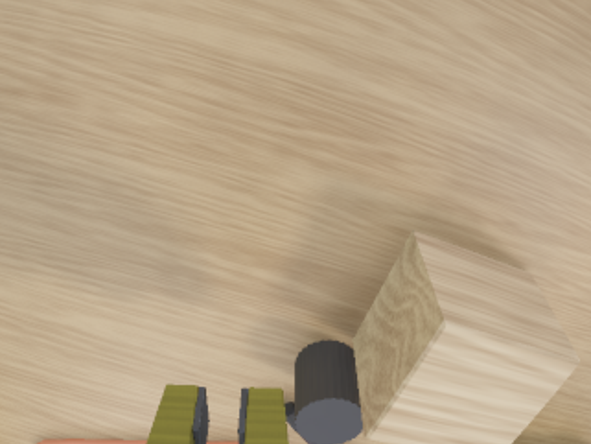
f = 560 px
Operator: Quick one: depth of the cap seen at (326, 393) (centimetres)? Number only.
Robot: 16.4
Operator: Quick one: depth of the cube seen at (457, 352) (centimetres)? Number only.
Robot: 13.1
Operator: Quick one: depth of pixel (442, 170) (centimetres)? Number only.
Robot: 15.7
Operator: Quick one: depth of pixel (558, 422) (centimetres)? Number only.
Robot: 21.0
Operator: Quick one: depth of pixel (105, 35) (centimetres)? Number only.
Robot: 13.8
Operator: Quick one: depth of pixel (446, 116) (centimetres)? Number only.
Robot: 15.0
Operator: From this vantage point, how far off is pixel (61, 279) (centimetres)? Number only.
Robot: 17.5
Operator: How far away from the viewer does pixel (139, 6) sit (centimetres)? Number only.
Robot: 13.5
